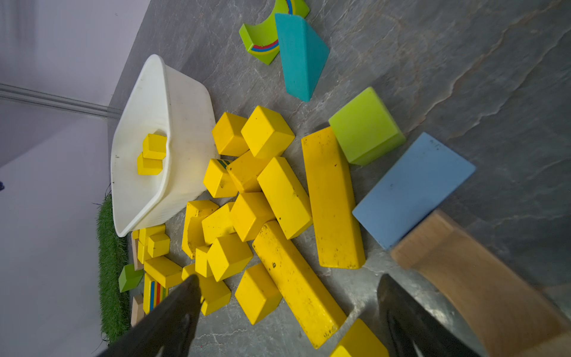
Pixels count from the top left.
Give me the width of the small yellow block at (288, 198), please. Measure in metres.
0.033
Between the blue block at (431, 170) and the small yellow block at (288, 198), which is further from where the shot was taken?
small yellow block
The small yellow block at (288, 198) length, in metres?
0.062
